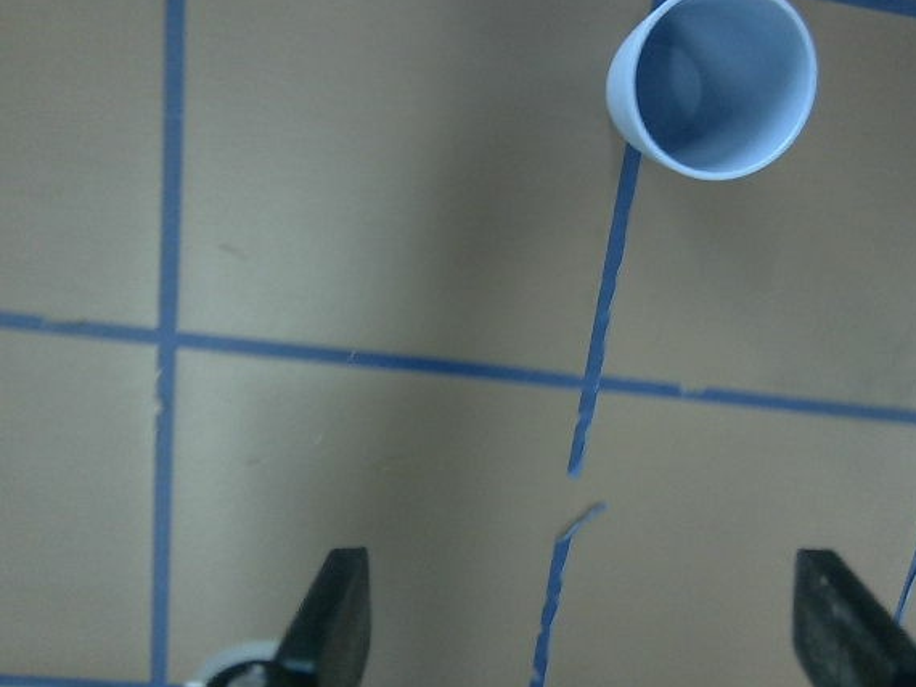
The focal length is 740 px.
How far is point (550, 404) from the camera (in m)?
0.45
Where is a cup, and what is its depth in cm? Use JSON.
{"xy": [712, 81], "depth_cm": 39.8}
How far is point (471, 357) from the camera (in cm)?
43.4
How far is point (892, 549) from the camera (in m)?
0.49
